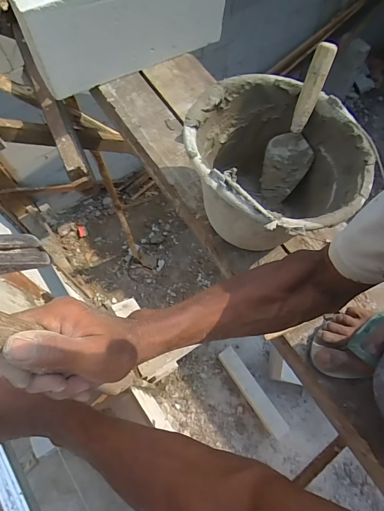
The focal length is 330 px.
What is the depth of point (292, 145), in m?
0.56
